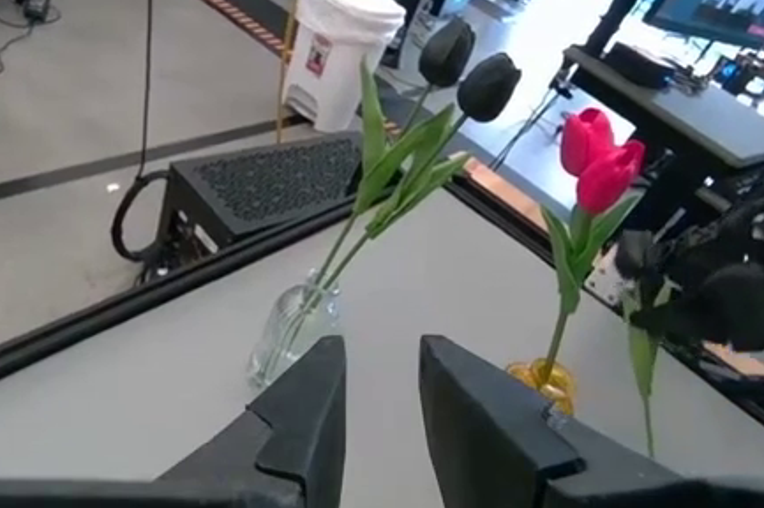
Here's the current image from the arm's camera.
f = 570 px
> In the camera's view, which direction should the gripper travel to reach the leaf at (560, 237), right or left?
right
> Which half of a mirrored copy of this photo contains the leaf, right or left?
left
